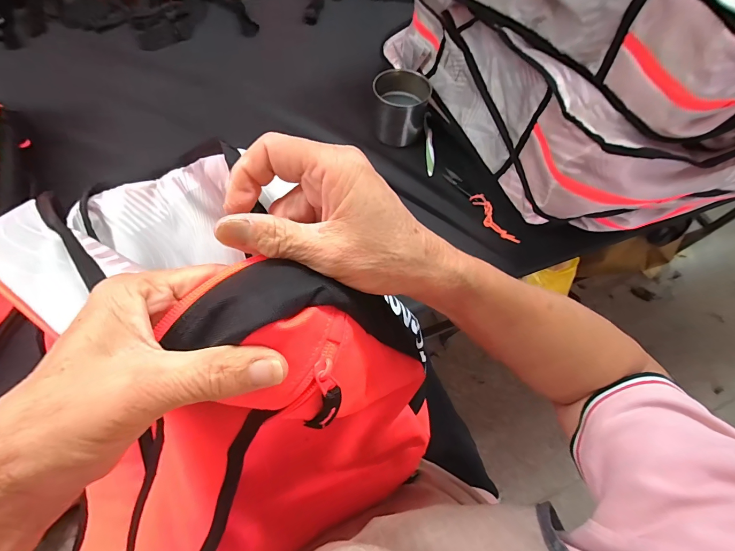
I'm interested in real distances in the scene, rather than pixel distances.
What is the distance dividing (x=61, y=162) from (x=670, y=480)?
83.8cm

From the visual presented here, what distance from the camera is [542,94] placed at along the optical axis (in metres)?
0.41

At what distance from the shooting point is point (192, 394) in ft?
0.46

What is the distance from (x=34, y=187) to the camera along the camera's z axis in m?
0.54

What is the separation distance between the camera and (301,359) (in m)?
0.17

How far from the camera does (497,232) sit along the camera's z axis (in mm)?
571

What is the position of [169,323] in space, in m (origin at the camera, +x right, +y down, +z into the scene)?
(-0.097, 0.023, 0.166)

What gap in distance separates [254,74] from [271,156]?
32.42 inches

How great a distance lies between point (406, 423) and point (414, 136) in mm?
511

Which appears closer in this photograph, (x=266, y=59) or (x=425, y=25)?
(x=425, y=25)

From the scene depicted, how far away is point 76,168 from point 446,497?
0.74 meters

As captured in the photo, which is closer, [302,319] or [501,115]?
[302,319]

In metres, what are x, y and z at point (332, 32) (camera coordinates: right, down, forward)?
(-0.083, -0.578, 0.809)

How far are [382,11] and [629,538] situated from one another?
1.06 meters

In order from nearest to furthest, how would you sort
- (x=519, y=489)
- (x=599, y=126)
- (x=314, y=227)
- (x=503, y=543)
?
1. (x=314, y=227)
2. (x=503, y=543)
3. (x=599, y=126)
4. (x=519, y=489)

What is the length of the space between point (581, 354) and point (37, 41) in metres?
1.18

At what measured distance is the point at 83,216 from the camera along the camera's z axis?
15.00 inches

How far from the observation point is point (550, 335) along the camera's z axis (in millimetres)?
253

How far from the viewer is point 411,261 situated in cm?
18.6

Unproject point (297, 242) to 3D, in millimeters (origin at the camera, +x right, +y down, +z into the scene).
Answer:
(-36, -17, 174)

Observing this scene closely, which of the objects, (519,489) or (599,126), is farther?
(519,489)

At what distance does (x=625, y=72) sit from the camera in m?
0.36

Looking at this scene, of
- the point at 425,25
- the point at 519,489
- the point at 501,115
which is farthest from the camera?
the point at 519,489
